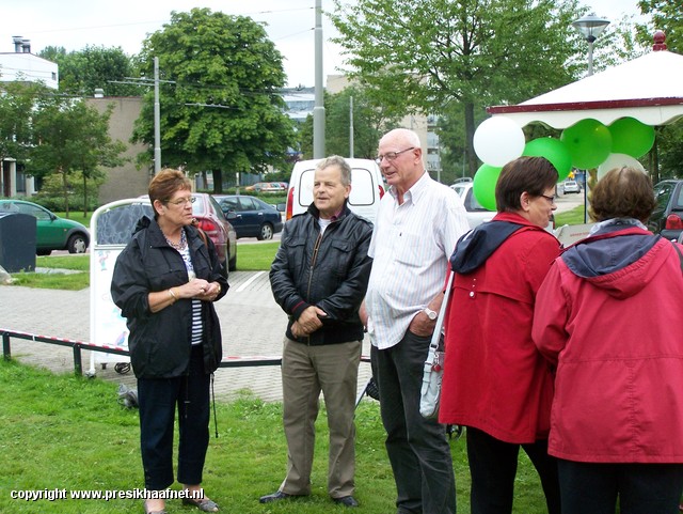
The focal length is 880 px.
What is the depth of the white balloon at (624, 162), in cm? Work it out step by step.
Endpoints: (596, 177), (644, 168)
Real span ≈ 35.9 cm
Span in pixels = √((644 − 596)² + (177 − 168)²) = 49 px
Distance = focal length × real span ÷ span in pixels = 880 × 35.9 ÷ 49 = 644.7 cm
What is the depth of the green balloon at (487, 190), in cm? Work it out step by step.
Endpoints: (488, 165), (483, 207)
Real span ≈ 27.2 cm
Span in pixels = √((488 − 483)² + (207 − 165)²) = 42 px
Distance = focal length × real span ÷ span in pixels = 880 × 27.2 ÷ 42 = 569.9 cm
